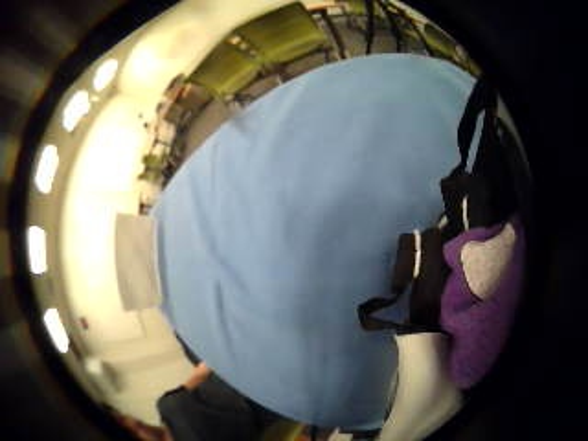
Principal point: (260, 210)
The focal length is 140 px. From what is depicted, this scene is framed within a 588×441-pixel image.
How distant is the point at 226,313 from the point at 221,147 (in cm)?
22.4

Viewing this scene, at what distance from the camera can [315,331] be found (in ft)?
0.28

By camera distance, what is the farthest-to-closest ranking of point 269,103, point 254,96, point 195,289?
point 254,96
point 195,289
point 269,103

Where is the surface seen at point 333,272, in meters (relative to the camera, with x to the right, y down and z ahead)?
(0.048, 0.042, 0.085)

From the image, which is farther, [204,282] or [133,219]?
[133,219]

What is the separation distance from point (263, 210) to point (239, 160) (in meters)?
0.07

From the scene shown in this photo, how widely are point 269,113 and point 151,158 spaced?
3.27 meters

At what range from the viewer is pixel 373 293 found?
6.5 cm

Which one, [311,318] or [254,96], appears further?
[254,96]

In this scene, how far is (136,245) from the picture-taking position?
376 millimetres

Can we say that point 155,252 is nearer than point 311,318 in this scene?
No

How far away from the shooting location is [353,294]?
0.07 m

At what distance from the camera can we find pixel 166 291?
1.100ft

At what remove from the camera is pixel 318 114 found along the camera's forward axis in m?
0.10

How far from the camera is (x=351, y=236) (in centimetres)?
8.0

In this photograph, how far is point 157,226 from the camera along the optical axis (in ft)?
1.44

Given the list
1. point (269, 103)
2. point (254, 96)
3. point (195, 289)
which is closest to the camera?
point (269, 103)

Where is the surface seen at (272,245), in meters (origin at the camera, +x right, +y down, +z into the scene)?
(0.010, 0.029, 0.118)

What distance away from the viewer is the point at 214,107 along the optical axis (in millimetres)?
2063

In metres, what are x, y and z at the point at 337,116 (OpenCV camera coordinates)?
(0.060, -0.075, 0.090)

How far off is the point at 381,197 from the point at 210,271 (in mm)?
199

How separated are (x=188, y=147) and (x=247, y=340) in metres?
3.00

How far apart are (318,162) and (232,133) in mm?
136
